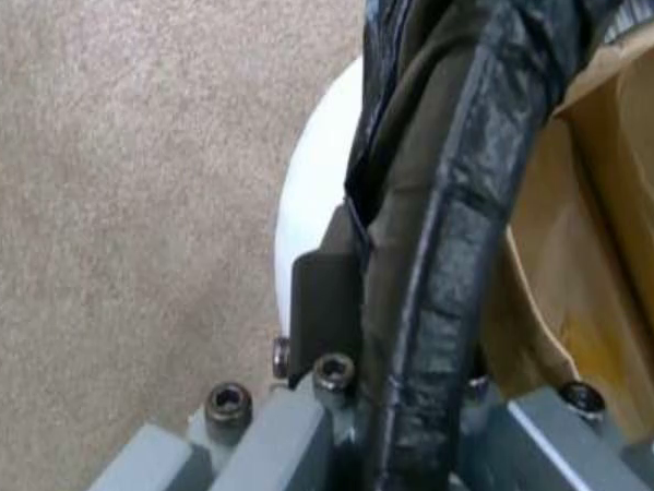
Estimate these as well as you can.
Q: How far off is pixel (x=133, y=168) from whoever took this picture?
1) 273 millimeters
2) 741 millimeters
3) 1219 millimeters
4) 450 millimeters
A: 4
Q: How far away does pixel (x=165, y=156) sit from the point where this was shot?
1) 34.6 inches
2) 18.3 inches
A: 2
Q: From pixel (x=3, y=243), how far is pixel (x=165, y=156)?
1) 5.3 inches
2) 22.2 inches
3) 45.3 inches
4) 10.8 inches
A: 1
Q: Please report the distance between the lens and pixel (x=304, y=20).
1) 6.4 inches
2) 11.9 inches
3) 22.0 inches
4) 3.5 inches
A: 3
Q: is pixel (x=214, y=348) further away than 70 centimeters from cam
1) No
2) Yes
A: 1
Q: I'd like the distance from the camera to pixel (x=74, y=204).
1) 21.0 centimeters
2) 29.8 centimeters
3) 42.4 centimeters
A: 3
